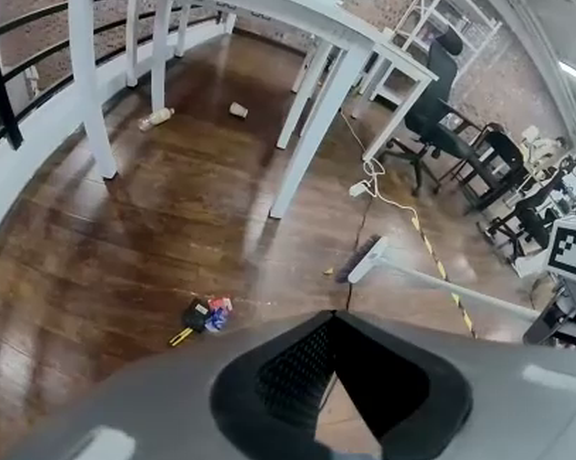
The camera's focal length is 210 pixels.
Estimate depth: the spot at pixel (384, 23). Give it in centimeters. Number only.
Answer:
199
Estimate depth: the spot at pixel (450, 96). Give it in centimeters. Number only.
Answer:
270
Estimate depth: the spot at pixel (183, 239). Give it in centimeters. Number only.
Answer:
76
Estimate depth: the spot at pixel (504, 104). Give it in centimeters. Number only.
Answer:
247
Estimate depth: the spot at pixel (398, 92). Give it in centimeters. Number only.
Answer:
270
